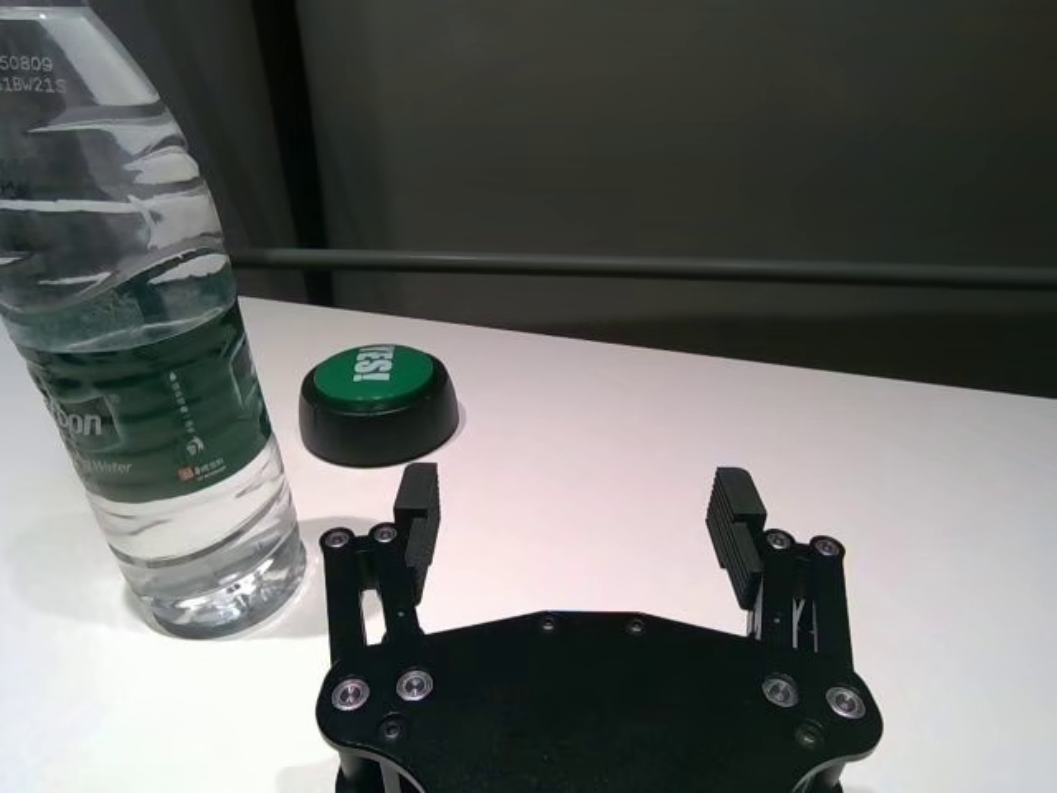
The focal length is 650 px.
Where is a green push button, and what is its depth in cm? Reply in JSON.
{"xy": [380, 402], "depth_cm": 32.3}
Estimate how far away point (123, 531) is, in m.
0.201
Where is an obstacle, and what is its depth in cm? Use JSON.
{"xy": [141, 331], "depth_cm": 17.1}
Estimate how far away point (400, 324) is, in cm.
50.3
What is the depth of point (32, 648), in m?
0.248
